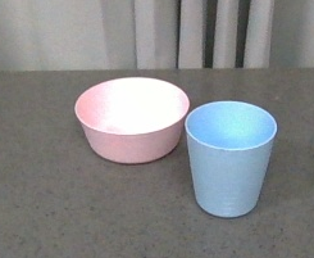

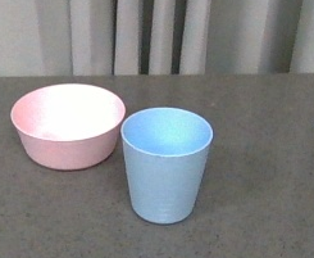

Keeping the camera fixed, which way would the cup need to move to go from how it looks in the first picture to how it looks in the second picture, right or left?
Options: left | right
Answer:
left
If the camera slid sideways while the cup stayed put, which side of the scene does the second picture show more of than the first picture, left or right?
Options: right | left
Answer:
right
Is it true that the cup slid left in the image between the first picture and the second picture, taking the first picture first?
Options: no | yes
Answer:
yes
